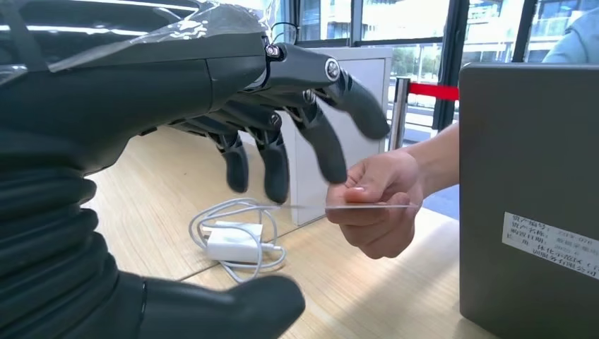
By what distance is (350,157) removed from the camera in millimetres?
478

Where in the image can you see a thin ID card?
(352, 207)

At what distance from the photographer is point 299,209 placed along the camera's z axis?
17.43 inches
